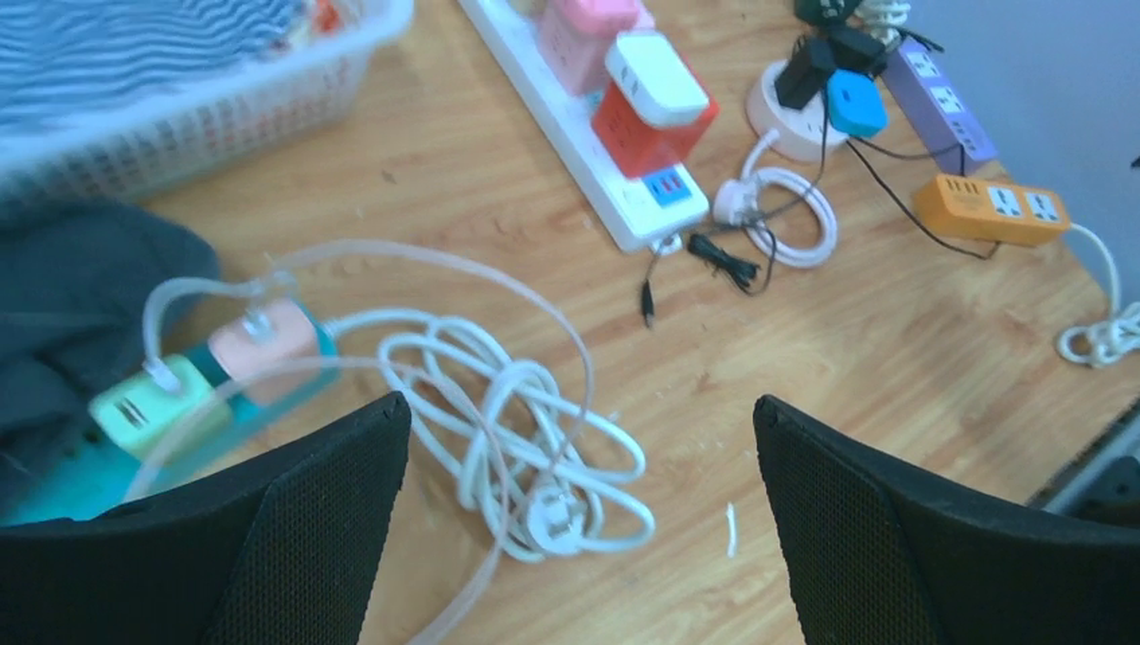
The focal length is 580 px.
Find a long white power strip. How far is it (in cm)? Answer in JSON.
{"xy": [647, 207], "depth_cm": 43.1}
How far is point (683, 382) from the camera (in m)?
0.416
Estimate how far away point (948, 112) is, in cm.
60.8
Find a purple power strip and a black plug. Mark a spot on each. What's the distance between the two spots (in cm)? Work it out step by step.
Purple power strip: pixel (944, 121), depth ≈ 60.3 cm
Black plug: pixel (801, 81), depth ≈ 50.3 cm
Offset across the image ≈ 18.9 cm
Depth offset = 60.3 − 50.3 = 10.0 cm
Straight-line distance = √(offset across the image² + depth offset²) = √(18.9² + 10.0²) = 21.4 cm
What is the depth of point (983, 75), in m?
0.688
